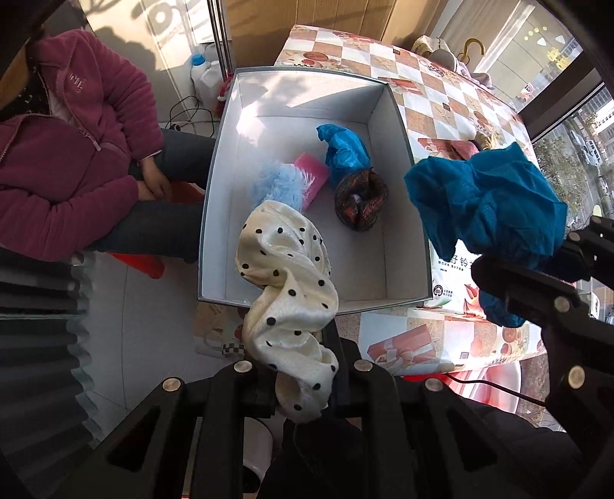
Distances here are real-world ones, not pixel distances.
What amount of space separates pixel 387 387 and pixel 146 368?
1054 mm

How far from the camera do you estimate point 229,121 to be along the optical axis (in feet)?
0.744

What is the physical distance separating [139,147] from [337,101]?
1.420ft

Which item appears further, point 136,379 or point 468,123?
point 136,379

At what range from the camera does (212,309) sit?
10.49 inches

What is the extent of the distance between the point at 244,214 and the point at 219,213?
6.0cm

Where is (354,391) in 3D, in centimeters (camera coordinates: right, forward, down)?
(1.8, 7.0, 4.4)

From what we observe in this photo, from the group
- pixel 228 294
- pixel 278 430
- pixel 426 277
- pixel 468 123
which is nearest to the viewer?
pixel 426 277

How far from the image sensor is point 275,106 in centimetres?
29.6

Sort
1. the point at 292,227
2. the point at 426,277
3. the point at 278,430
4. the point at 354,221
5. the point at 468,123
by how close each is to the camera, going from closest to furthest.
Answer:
the point at 292,227
the point at 426,277
the point at 354,221
the point at 468,123
the point at 278,430

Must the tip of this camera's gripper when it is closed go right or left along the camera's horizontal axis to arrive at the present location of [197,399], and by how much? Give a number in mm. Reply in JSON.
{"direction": "left", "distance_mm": 35}

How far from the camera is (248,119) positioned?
0.312m

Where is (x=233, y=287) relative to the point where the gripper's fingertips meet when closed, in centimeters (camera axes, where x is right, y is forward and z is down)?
(-7.9, 13.8, -0.4)

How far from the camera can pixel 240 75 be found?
0.228 m

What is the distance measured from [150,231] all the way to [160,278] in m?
0.476

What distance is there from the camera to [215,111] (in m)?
0.884

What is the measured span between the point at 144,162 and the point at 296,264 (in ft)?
1.756

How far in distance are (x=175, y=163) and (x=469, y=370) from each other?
72.2cm

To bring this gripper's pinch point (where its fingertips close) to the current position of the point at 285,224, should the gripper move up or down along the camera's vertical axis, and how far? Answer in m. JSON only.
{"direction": "up", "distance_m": 0.051}

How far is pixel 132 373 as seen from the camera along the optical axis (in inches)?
29.49

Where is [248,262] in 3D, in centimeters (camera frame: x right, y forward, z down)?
(-2.1, 9.3, 0.0)

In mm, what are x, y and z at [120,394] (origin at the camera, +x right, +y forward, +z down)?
(-847, 726, 622)

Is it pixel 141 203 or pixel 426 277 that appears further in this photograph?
pixel 141 203

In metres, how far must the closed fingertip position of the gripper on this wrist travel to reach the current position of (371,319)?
0.171

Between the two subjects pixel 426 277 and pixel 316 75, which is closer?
pixel 426 277

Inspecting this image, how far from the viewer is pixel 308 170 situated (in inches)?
10.95

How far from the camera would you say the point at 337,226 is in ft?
0.963
